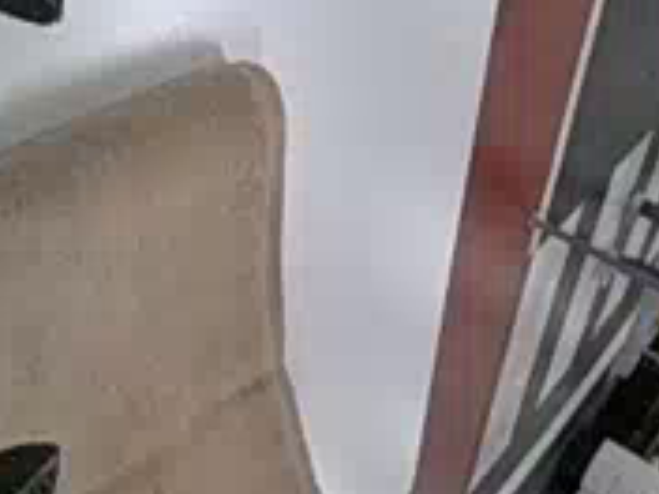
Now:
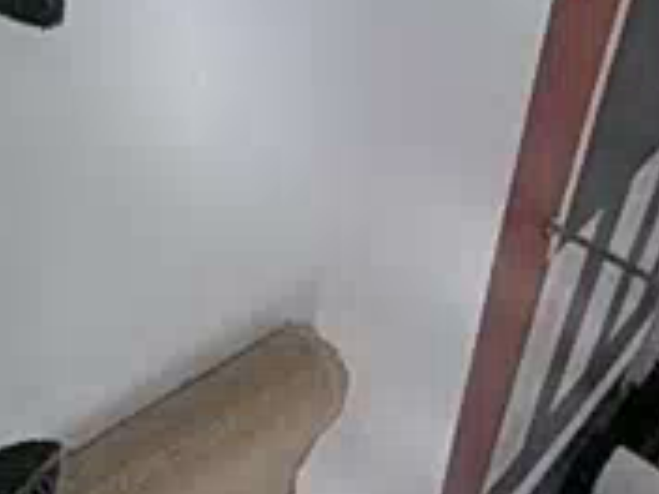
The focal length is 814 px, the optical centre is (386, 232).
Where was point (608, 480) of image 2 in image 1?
[596, 474]
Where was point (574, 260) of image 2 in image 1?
[556, 255]
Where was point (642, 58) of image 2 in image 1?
[619, 52]
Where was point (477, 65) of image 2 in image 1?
[425, 50]
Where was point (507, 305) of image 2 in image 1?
[490, 300]
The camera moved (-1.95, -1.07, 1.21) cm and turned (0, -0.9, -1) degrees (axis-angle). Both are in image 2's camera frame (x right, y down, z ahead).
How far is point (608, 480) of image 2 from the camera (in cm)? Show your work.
Match in image 1: (596, 474)
Lens distortion: small
Corrected for the turn = (596, 474) rotated by (0, 0.9, 1) degrees = (605, 479)
Parallax in x = 605 - 608 = -3 px, too small to triangulate
Depth ≈ 716.5 cm
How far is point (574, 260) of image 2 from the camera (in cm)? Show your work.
Match in image 1: (556, 255)
Lens distortion: small
Corrected for the turn = (556, 255) rotated by (0, 0.9, 1) degrees = (569, 258)
Parallax in x = 569 - 574 = -5 px, too small to triangulate
Depth ≈ 399.8 cm
